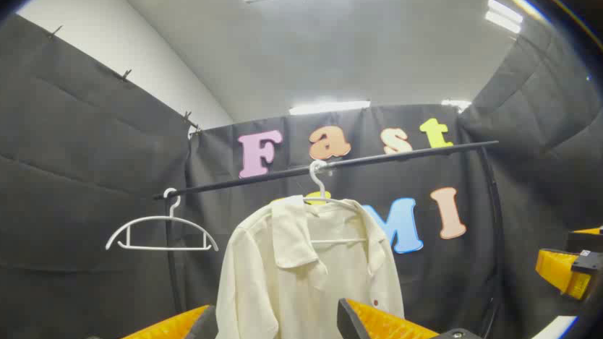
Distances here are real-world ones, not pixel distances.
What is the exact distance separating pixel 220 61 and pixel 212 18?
636 mm

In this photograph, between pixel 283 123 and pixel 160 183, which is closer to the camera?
pixel 160 183

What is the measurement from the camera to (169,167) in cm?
119.1

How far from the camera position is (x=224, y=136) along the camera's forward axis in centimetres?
144.4

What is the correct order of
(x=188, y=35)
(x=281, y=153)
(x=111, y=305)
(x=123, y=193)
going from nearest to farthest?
1. (x=111, y=305)
2. (x=123, y=193)
3. (x=281, y=153)
4. (x=188, y=35)

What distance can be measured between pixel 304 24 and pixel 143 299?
2.645m

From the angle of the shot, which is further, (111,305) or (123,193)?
(123,193)

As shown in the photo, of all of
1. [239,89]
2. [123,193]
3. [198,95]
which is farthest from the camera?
[239,89]

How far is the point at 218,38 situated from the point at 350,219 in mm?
2316

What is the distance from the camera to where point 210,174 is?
1305 millimetres

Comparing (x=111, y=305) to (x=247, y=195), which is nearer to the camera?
(x=111, y=305)

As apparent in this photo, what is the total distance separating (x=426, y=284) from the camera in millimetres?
833

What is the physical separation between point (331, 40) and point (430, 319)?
8.698 ft

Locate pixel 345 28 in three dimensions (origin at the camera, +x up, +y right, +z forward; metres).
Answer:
(1.614, 0.496, 1.903)

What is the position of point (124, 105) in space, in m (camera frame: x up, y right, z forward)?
(0.426, -0.923, 0.932)

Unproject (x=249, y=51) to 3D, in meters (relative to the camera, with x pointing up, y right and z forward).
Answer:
(1.431, -0.503, 2.115)

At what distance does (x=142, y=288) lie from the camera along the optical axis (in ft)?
2.321

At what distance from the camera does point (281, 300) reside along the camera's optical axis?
1.132 feet

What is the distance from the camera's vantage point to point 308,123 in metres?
1.393

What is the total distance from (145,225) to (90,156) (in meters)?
0.455

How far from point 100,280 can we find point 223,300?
0.715m

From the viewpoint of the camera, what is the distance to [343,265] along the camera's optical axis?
18.04 inches

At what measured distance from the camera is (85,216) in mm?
582
